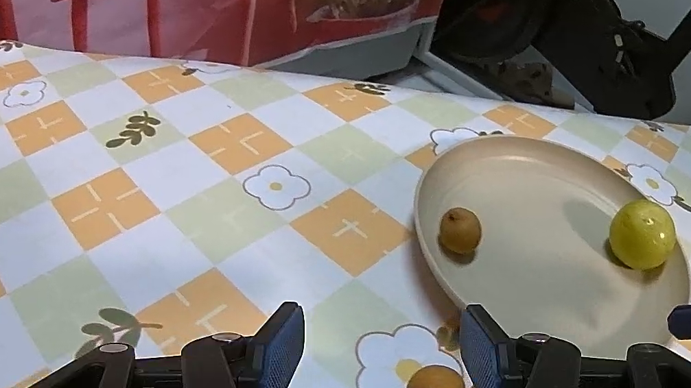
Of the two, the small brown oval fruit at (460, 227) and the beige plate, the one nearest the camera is the small brown oval fruit.
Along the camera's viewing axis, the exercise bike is 128 centimetres out.
